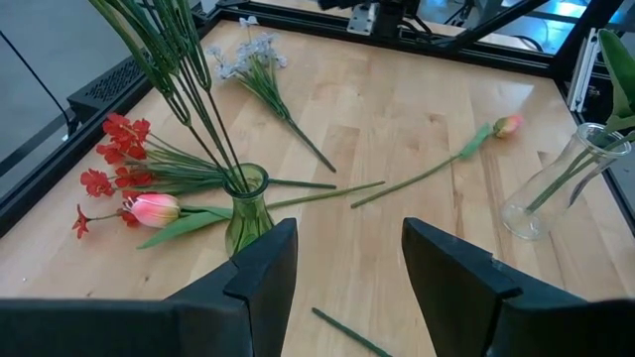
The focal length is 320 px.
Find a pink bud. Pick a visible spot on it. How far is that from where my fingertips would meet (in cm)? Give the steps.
Where the fingertips would meet: at (349, 238), depth ≈ 11.0 cm
Pink bud: at (155, 209), depth ≈ 33.7 cm
Ahead = object depth - fingertip depth = 33.7 - 11.0 = 22.7 cm
Right of the fingertips ≈ -18.3 cm
Down from the fingertips ≈ 1.0 cm
Total distance = √(ahead² + right² + down²) = √(22.7² + (-18.3)² + 1.0²) = 29.2 cm
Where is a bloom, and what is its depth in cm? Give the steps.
Position in the image: (93, 178)
Edge pixels: (88, 169), (101, 194)
Size in the image = √((101 - 88)² + (194 - 169)²) = 28 px
Real size ≈ 3.2 cm
Depth = focal length × real size / size in the image = 320 × 3.2 / 28 = 36.6 cm
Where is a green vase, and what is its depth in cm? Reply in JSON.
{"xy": [252, 222], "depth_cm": 28.4}
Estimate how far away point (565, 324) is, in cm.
4.3
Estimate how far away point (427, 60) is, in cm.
67.2
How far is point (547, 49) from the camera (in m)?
0.721
